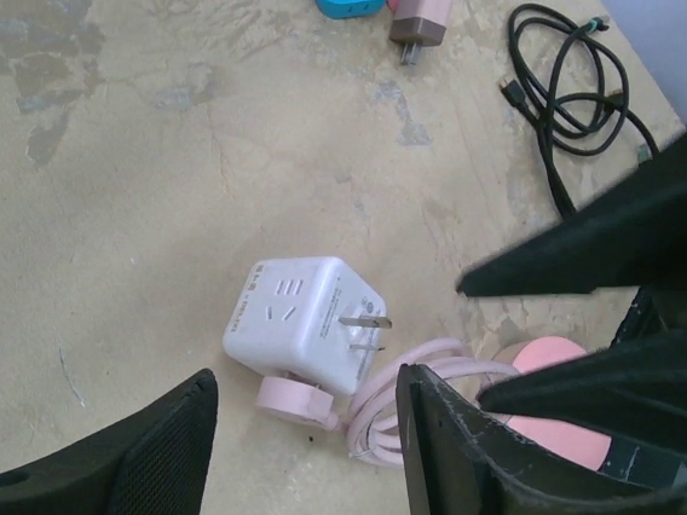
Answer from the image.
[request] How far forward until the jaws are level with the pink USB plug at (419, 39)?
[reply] Roughly 0.309 metres.
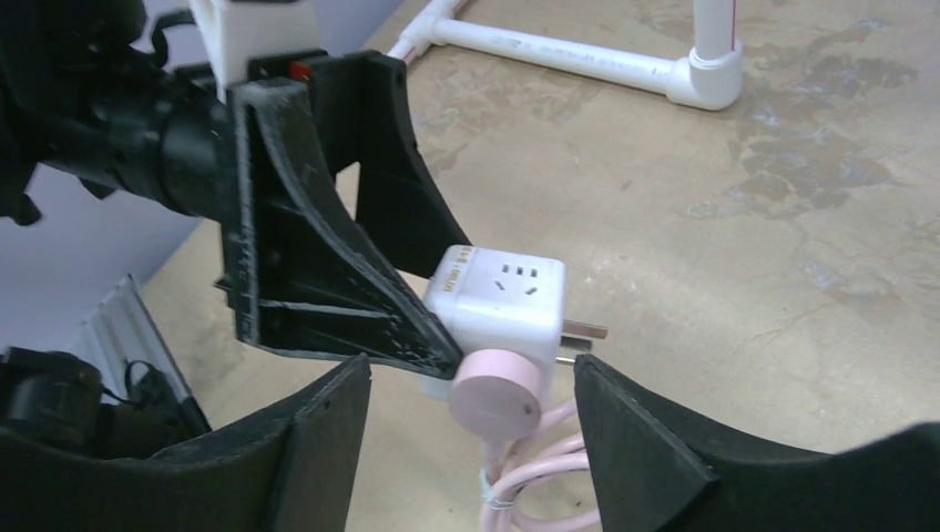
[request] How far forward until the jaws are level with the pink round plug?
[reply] Roughly 0.010 metres.
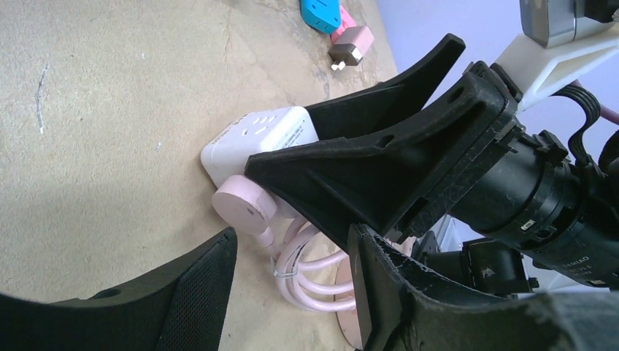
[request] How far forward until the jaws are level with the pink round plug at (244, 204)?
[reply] Roughly 0.023 metres.
